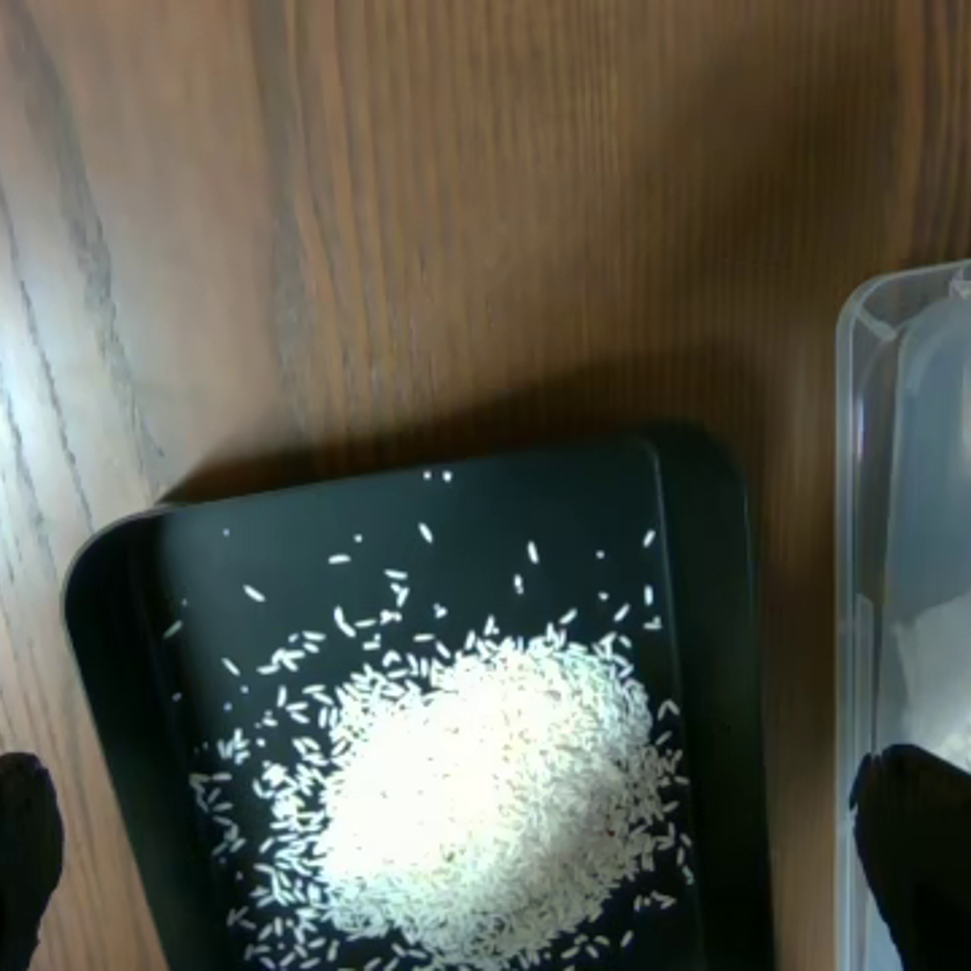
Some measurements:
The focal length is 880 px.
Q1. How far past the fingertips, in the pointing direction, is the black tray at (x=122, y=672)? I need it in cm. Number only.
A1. 13.6

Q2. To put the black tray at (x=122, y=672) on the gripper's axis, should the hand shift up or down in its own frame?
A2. down

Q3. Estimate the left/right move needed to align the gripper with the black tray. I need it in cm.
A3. left 9.7

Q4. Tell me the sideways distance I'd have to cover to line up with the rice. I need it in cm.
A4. right 1.2

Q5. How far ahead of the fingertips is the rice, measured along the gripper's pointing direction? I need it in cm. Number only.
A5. 15.4

